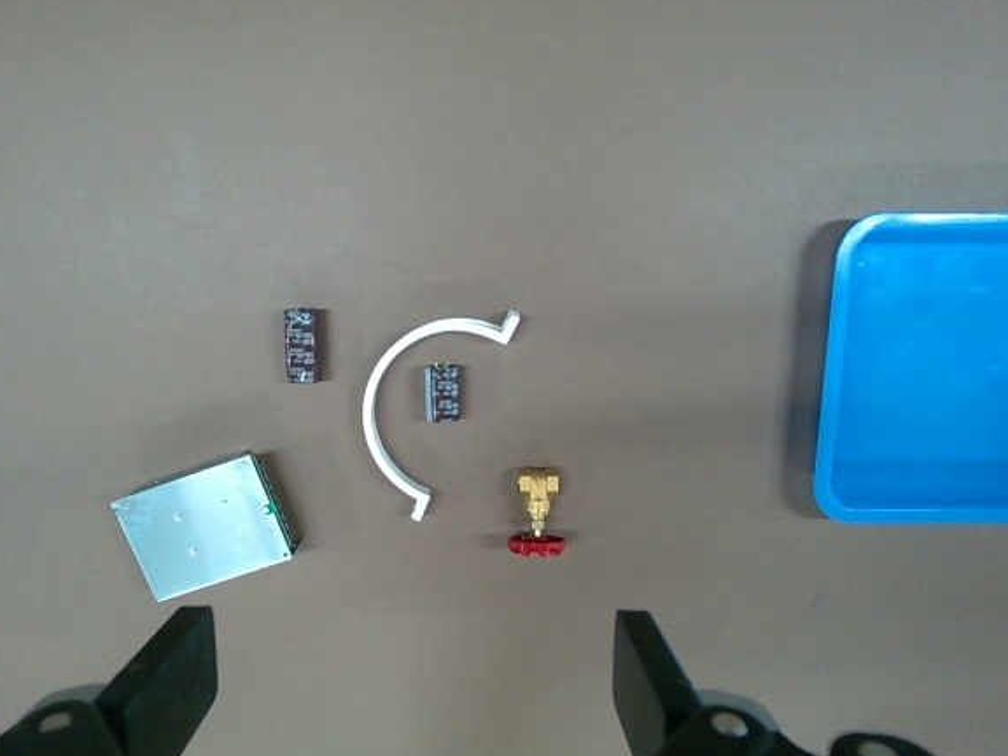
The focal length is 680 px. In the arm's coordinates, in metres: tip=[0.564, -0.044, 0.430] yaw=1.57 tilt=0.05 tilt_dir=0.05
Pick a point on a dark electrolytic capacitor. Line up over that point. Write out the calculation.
Dark electrolytic capacitor: pixel (441, 378)
Spot straight below the gripper: (443, 396)
Gap right in the image ≈ -0.001 m
Gap up in the image ≈ 0.014 m
Image right, in the arm's axes = (cos(yaw), sin(yaw)) = (cos(1.57), sin(1.57)) = (0.001, 1.000)
Image up, in the arm's axes = (-sin(yaw), cos(yaw)) = (-1.000, 0.001)
Move = gap right · image right + gap up · image up = -0.001 · (0.001, 1.000) + 0.014 · (-1.000, 0.001) = (-0.014, -0.001) m
New position = tip + move = (0.564, -0.044) + (-0.014, -0.001) = (0.550, -0.045) m
Distance to move = √((-0.014)² + (-0.001)²) = 0.014 m
Lined up before moving (within 0.02 m)? 0.014 < 0.02, so yes
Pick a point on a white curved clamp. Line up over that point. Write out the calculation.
White curved clamp: pixel (483, 329)
Spot straight below the gripper: (443, 396)
Gap right in the image ≈ 0.035 m
Gap up in the image ≈ 0.054 m
Image right, in the arm's axes = (cos(yaw), sin(yaw)) = (cos(1.57), sin(1.57)) = (0.001, 1.000)
Image up, in the arm's axes = (-sin(yaw), cos(yaw)) = (-1.000, 0.001)
Move = gap right · image right + gap up · image up = 0.035 · (0.001, 1.000) + 0.054 · (-1.000, 0.001) = (-0.054, 0.035) m
New position = tip + move = (0.564, -0.044) + (-0.054, 0.035) = (0.510, -0.009) m
Distance to move = √((-0.054)² + 0.035²) = 0.064 m
Lined up before moving (within 0.02 m)? 0.064 ≥ 0.02, so no
